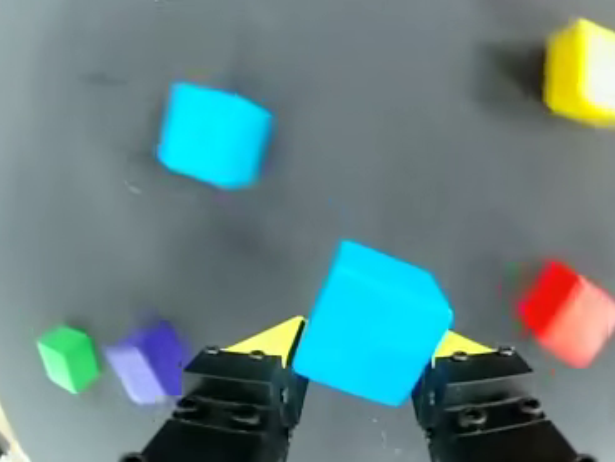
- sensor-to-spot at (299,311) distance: 156 mm
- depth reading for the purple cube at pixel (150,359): 149 mm
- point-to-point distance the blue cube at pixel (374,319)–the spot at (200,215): 106 mm
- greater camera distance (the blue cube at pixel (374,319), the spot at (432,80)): The spot at (432,80)
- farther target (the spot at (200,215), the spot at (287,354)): The spot at (200,215)
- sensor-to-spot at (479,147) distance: 126 mm
